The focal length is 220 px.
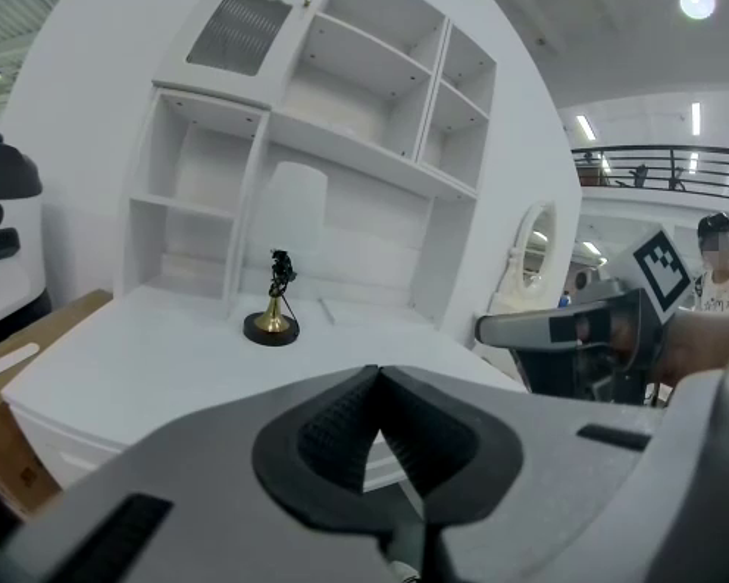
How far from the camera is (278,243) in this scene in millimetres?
412

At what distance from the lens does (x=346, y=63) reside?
50.6cm

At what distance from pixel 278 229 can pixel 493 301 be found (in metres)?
1.368

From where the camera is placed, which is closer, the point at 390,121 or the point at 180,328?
the point at 180,328

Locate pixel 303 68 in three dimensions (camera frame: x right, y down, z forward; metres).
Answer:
(-0.230, -0.759, 0.532)

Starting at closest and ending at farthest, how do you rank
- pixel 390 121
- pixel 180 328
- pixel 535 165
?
pixel 180 328
pixel 390 121
pixel 535 165

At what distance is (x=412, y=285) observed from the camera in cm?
98.8

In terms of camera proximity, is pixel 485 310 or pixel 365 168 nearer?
pixel 365 168

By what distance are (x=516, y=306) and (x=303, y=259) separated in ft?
4.465

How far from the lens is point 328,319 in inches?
27.27

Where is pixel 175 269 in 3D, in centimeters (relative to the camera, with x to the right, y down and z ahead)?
(-62.6, -5.5, 61.8)

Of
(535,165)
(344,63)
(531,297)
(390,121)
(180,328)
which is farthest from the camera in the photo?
(531,297)

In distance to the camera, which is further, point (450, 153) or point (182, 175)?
point (450, 153)

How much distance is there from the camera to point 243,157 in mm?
586

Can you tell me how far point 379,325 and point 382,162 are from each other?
0.524 m

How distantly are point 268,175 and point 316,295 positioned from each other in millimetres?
454

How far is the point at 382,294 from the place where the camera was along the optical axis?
93.3 centimetres

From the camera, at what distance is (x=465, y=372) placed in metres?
0.560

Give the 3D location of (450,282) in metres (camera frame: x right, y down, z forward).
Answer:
(0.323, -0.029, 0.798)

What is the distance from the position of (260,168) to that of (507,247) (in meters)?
1.387

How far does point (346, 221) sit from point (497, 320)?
71.1 centimetres

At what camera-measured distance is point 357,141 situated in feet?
1.592

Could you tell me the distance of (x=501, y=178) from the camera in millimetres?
1039
